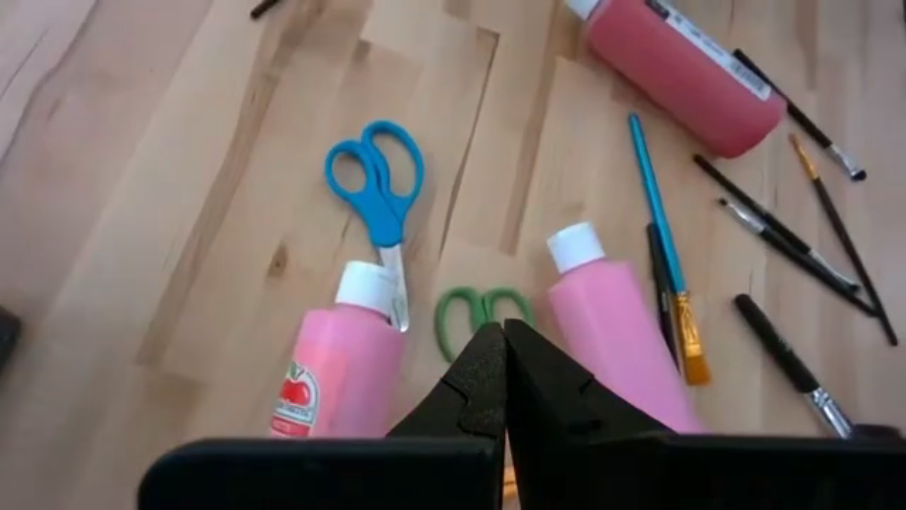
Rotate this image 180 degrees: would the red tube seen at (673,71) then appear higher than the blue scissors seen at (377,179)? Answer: no
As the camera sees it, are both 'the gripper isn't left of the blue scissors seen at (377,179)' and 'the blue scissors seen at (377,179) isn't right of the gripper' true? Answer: yes
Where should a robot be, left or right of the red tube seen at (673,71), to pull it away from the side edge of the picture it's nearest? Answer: left
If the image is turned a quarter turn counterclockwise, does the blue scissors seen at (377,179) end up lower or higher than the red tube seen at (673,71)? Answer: lower
